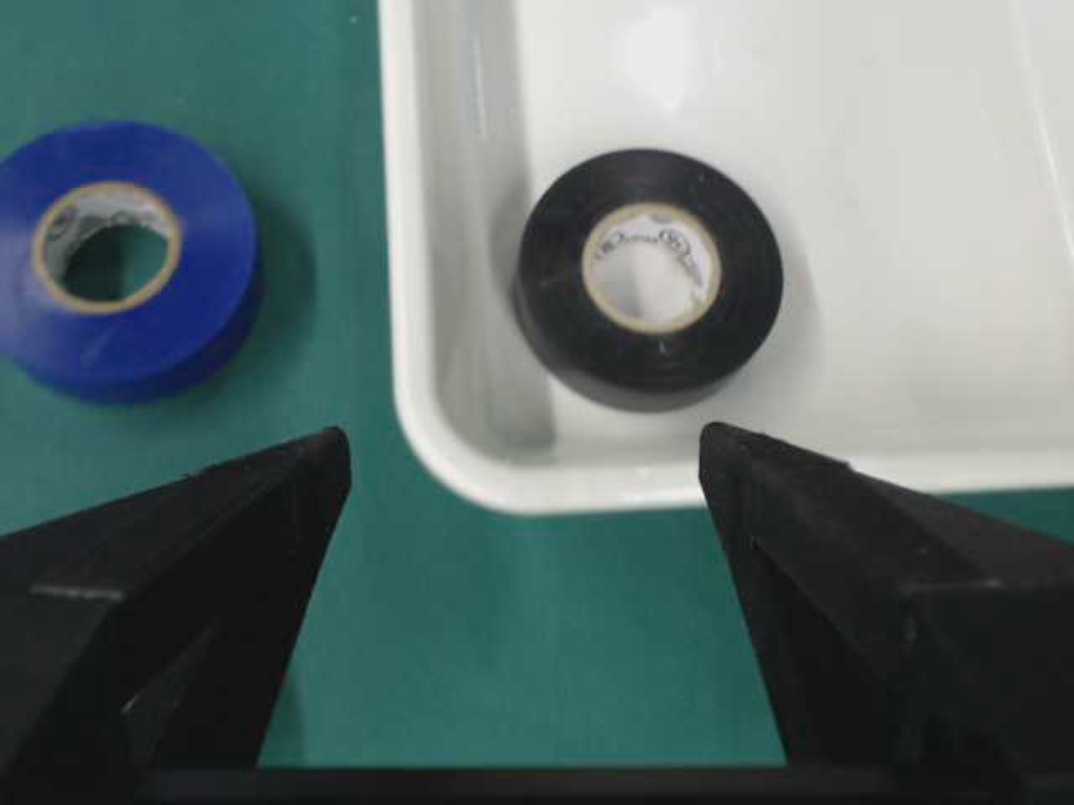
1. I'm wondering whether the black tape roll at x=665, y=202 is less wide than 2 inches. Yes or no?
no
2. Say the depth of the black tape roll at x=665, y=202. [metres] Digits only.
0.293
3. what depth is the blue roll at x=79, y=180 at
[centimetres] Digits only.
28.4
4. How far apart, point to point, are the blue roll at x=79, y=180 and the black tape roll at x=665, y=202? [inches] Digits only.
6.1
